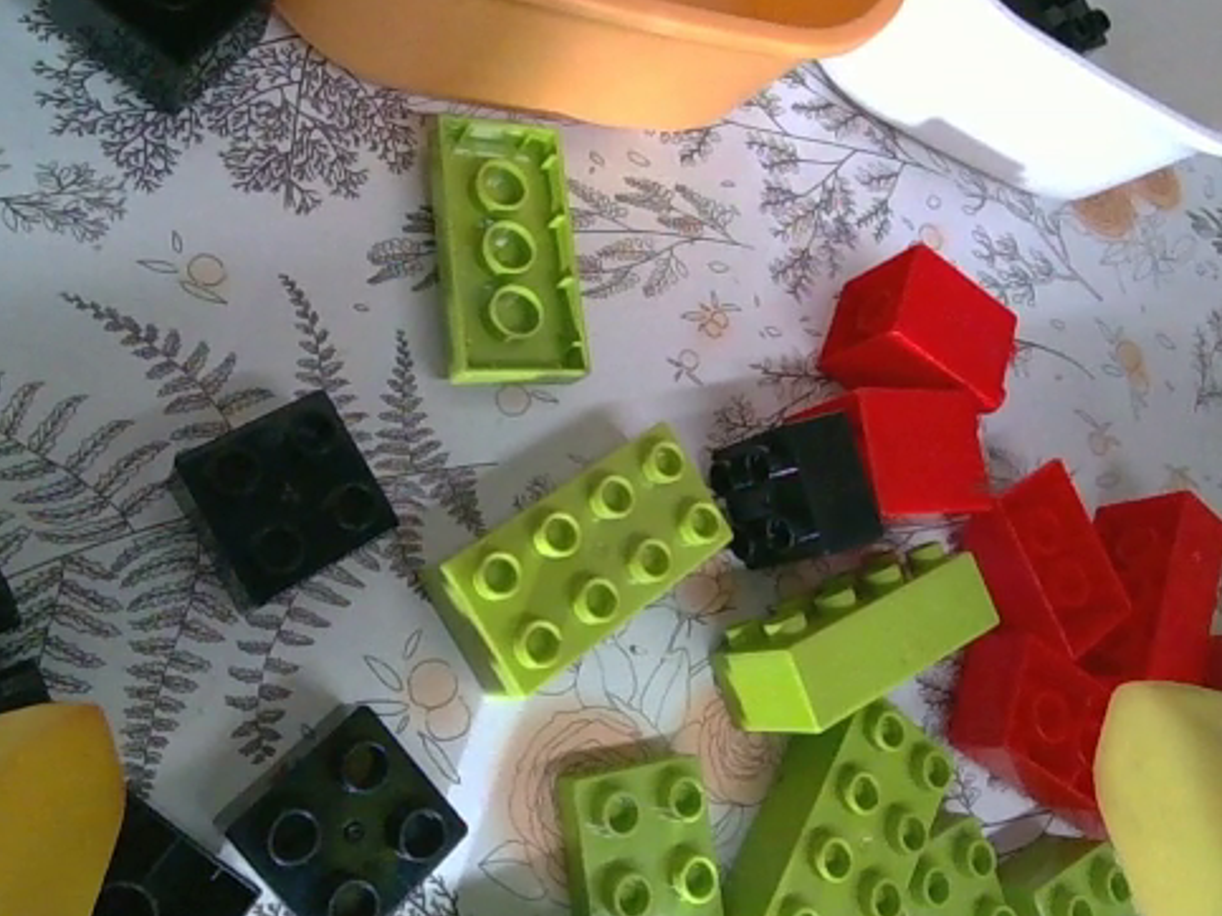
in the photo, does the lego near [284, 497] have to go down or up to get to the square black brick near [345, 826]?
Down.
Does the lego near [284, 497] span more than 80 mm in width?
No.
